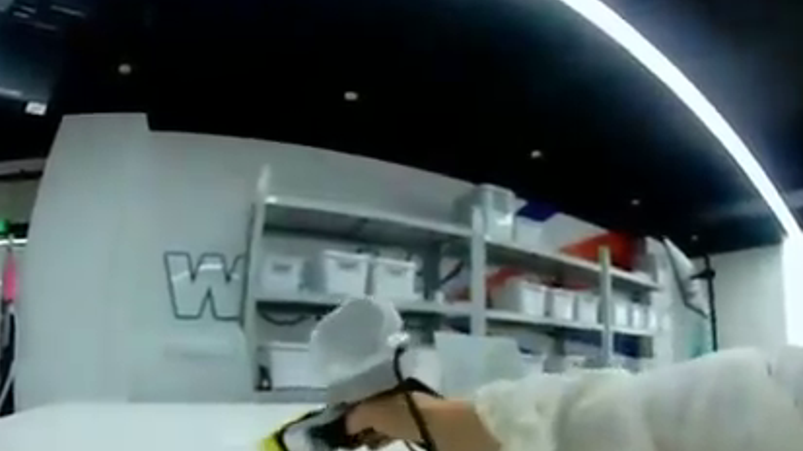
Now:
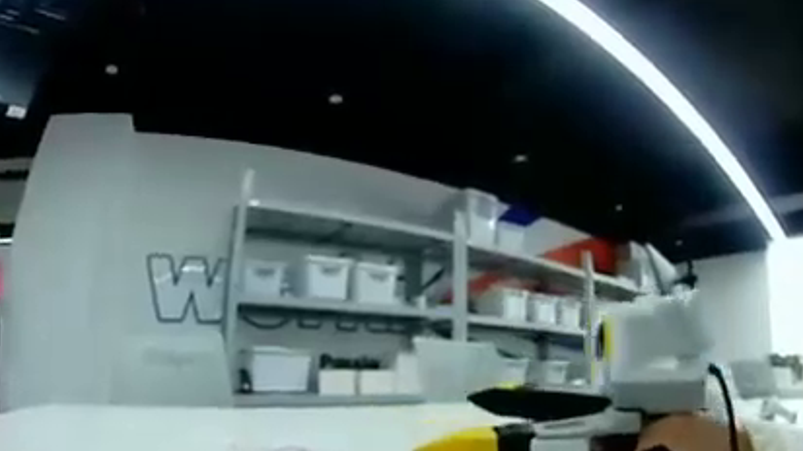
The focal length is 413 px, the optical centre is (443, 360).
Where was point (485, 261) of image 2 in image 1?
[503, 257]
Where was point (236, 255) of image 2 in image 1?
[253, 252]
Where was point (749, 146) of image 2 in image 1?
[764, 140]
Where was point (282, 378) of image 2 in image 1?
[302, 374]
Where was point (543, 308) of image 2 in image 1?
[561, 303]
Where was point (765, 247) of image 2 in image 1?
[780, 242]
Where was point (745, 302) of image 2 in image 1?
[761, 297]
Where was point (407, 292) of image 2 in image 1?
[425, 288]
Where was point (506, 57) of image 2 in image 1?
[520, 52]
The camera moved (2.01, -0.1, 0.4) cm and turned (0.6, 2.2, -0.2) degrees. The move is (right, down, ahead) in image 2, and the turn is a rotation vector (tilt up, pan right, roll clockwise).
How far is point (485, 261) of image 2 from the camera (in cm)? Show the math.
In image 1: (503, 257)
Lens distortion: small
Without the rotation = (503, 257) rotated by (-0.6, -2.2, 0.2) degrees = (487, 262)
Shift in x = 487 - 485 = 2 px, too small to triangulate
Estimated depth ≈ 305.5 cm
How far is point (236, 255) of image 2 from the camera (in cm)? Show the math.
In image 1: (253, 252)
Lens distortion: too large to triangulate
Estimated depth ≈ 230.8 cm
